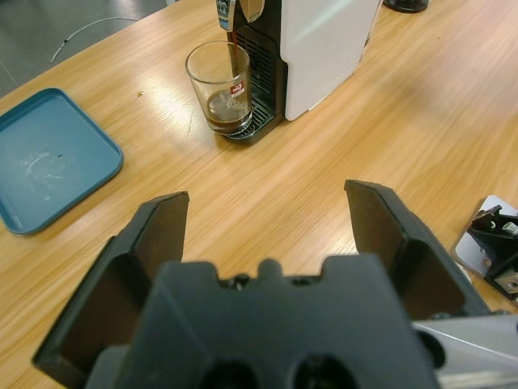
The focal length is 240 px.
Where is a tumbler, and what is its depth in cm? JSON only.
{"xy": [222, 84], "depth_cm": 25.7}
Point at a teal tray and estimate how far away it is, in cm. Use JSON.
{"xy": [48, 159], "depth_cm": 34.4}
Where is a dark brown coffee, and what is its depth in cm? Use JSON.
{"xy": [226, 117], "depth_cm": 30.3}
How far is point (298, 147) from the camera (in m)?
0.349
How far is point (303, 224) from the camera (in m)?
0.300
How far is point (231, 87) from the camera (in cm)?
26.4
